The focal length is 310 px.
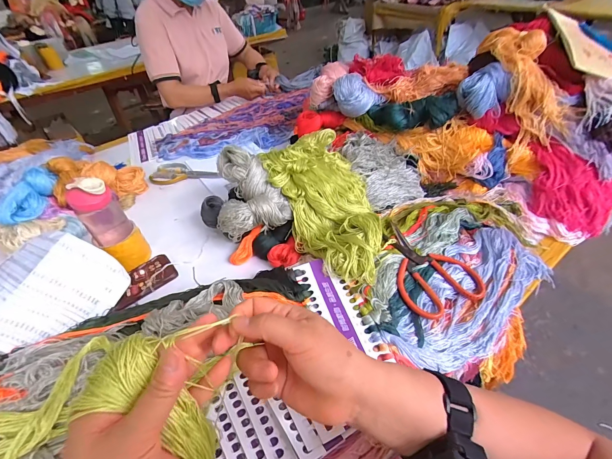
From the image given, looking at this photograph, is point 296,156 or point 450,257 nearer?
point 450,257

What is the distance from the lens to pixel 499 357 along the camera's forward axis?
775 mm

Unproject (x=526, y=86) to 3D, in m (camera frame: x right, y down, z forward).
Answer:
(0.438, -0.285, 0.616)

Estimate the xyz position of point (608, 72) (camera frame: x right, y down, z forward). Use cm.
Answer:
(57.3, -29.8, 58.8)

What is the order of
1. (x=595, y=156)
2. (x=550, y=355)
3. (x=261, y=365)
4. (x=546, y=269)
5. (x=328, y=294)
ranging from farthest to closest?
(x=550, y=355), (x=595, y=156), (x=546, y=269), (x=328, y=294), (x=261, y=365)

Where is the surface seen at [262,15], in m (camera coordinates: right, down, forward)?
(-0.316, -1.543, 2.238)

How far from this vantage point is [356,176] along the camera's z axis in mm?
635

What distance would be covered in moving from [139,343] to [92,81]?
6.834 feet

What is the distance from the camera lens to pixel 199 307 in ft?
1.476

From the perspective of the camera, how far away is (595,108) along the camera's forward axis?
0.614 metres

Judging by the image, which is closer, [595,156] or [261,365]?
[261,365]

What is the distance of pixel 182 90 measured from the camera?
3.940 ft

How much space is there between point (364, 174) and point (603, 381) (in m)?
1.090

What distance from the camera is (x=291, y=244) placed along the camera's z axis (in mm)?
607

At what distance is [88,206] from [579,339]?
148.8 cm

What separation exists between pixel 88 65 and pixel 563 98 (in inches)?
100.90

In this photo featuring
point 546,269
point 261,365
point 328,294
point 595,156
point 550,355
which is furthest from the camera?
point 550,355

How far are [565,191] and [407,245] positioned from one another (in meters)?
0.340

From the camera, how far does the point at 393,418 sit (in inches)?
9.75

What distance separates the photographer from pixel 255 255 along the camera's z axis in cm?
62.6

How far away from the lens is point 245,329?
25.2 cm

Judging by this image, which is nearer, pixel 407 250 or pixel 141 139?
pixel 407 250
